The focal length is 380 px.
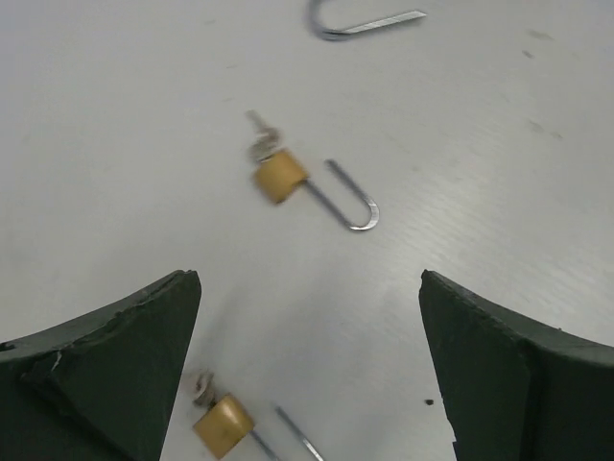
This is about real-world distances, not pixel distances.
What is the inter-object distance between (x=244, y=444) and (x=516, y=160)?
0.810 feet

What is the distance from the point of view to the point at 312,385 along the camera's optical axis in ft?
0.761

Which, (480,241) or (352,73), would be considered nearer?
(480,241)

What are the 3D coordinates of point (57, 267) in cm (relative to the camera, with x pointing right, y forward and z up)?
(-18.2, 27.1, -2.4)

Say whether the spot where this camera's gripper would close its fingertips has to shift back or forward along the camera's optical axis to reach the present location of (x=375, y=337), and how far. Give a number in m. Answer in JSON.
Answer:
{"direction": "forward", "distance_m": 0.082}

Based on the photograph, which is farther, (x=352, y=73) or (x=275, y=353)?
(x=352, y=73)

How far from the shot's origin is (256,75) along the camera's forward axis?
0.901ft

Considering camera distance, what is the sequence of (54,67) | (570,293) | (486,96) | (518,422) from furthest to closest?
(54,67), (486,96), (570,293), (518,422)

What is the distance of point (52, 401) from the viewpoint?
0.066 meters

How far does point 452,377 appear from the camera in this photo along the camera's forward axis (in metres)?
0.114

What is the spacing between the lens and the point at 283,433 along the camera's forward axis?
229 mm

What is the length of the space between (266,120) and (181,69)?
0.082 meters

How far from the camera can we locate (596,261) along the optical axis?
22.1 centimetres

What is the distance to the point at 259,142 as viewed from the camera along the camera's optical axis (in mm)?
265

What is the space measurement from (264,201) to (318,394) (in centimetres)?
12.9

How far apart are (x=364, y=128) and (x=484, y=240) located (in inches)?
4.20

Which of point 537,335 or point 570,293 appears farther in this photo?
point 570,293

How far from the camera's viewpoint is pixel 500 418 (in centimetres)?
8.6

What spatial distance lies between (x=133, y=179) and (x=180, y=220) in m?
0.050

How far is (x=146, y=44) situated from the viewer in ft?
0.963

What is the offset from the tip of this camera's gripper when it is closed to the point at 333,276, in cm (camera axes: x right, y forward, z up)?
(1.7, 9.2, -0.9)

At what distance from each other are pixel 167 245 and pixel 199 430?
121mm

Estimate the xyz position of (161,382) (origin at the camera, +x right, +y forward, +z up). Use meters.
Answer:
(-0.044, 0.114, -0.045)

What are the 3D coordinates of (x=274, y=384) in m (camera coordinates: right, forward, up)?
(-0.020, 0.235, -0.094)

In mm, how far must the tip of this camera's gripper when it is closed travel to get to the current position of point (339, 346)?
101

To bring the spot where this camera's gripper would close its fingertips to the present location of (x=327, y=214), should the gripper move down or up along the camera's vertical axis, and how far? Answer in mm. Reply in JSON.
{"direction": "up", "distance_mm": 31}

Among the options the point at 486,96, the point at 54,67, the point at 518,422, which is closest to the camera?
the point at 518,422
